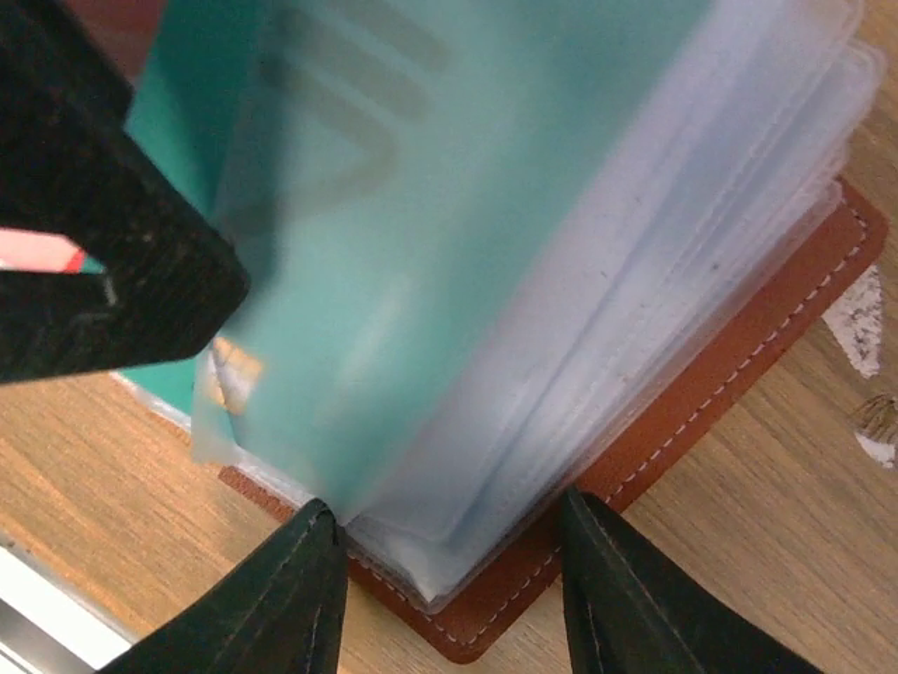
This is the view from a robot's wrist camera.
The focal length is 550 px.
Question: How far does the hand have to reach forward to get level with the card holder at pixel column 808, row 281?
Answer: 0.013 metres

Question: What lateral offset do the fingertips have to make up to be aligned with the card holder at pixel column 808, row 281?
A. right 0.058 metres
B. left 0.058 metres
Answer: A

Question: In this camera frame, is the card holder at pixel column 808, row 281 above or below where the gripper is pointing, i.e. should it move up or down?
A. down
B. up
Answer: B

